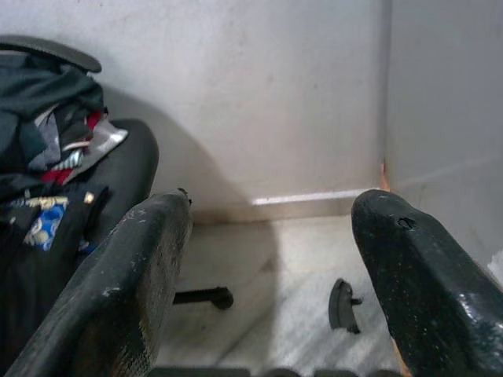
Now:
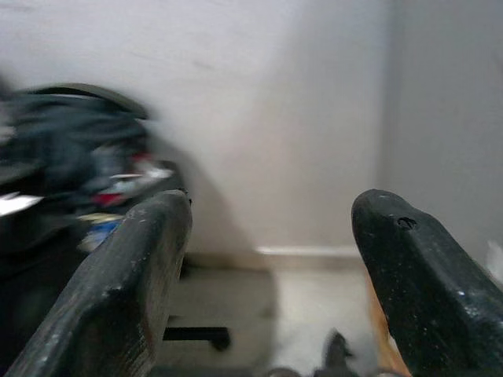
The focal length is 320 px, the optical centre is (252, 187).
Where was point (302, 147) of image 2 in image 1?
[286, 83]
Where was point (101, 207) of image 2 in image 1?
[53, 187]
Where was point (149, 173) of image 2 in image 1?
[112, 136]
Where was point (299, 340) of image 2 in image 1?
[303, 291]
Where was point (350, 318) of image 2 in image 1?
[356, 263]
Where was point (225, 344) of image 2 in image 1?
[227, 304]
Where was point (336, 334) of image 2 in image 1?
[342, 281]
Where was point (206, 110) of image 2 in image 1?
[168, 52]
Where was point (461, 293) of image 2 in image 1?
on the gripper
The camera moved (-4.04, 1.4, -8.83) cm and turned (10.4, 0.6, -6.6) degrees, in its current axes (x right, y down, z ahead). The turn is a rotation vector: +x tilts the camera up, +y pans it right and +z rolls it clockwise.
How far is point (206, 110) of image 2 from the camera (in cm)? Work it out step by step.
Same point in image 1: (168, 52)
Lens distortion: small
Without the rotation = (168, 52) rotated by (-10.4, -0.6, 6.6) degrees = (181, 108)
Disparity in x = 181 - 206 = -25 px
Pixels from centre = 181 - 252 = -71 px
Depth = (focal length * move right - pixels from centre * move ahead) / disparity = (320 * (-4.04) - (-71) * (-8.83)) / (-25) = (-1292.8 - 626.93) / (-25) = -1919.73 / (-25) = 76.8 cm
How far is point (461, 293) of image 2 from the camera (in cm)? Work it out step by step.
Same point in image 1: it moves with the camera, so can't triangulate
Estimated depth ≈ 5.6 cm
